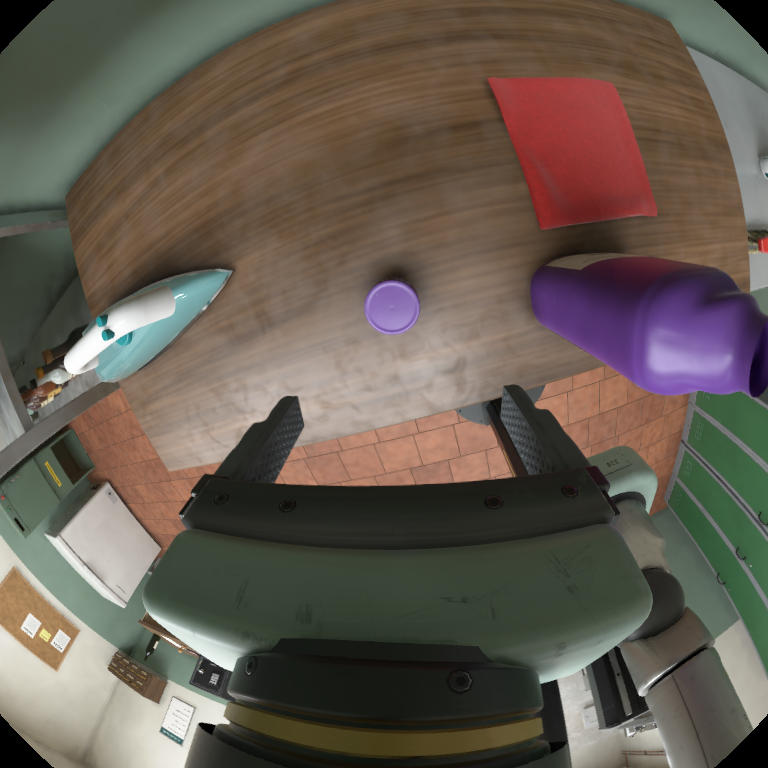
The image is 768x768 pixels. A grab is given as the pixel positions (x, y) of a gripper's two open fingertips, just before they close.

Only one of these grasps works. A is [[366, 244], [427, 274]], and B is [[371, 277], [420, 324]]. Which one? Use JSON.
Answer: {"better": "B", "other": "misses"}

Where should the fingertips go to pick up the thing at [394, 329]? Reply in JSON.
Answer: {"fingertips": [[359, 293], [427, 312]]}

